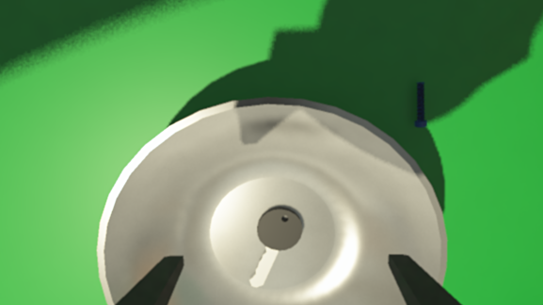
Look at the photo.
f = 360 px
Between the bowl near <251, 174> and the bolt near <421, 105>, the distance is 0.10 meters.
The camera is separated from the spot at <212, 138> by 0.18 meters.
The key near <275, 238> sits 0.21 meters from the camera.
